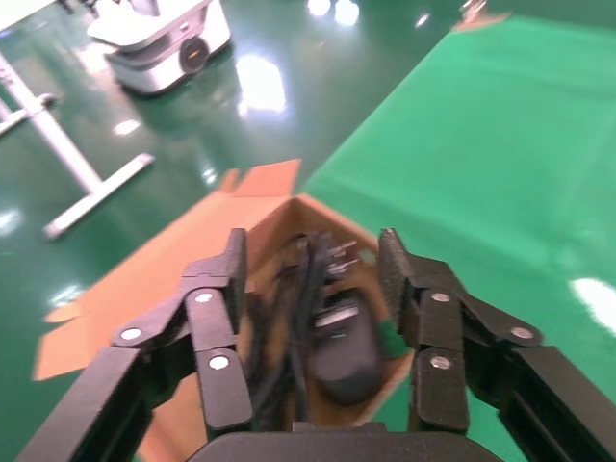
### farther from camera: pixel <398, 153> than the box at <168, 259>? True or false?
true

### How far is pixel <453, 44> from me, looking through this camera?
57.9cm from the camera.

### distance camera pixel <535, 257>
It's roughly 38.5cm from the lens.

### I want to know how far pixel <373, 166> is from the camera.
I'd estimate 47.4cm.

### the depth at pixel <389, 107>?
Pixel <389, 107> sits about 52.5cm away.

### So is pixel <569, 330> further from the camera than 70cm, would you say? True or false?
false

